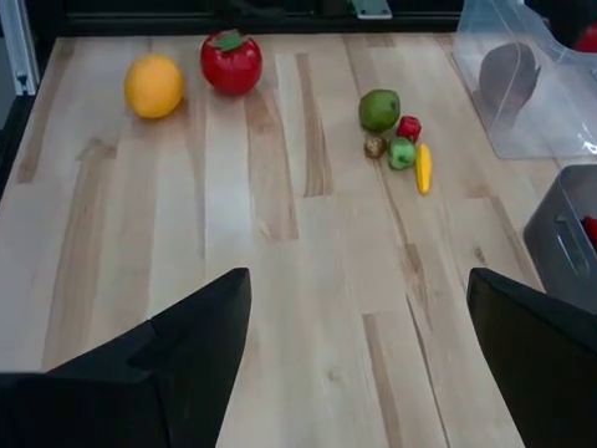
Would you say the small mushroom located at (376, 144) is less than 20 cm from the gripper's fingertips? no
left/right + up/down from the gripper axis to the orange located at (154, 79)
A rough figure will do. left by 0.19 m / up by 0.05 m
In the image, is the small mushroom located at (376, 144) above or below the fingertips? above
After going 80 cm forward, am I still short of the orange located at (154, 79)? no
